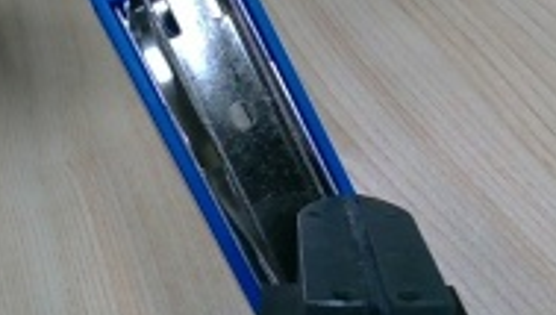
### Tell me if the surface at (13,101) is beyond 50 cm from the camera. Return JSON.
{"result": false}

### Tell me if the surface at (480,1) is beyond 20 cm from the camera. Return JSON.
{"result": true}

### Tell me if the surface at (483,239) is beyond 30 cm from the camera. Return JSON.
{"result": false}

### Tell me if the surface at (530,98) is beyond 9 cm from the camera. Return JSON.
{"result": true}

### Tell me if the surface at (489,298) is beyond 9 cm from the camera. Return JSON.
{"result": true}

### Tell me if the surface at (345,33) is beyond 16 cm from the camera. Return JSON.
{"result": true}

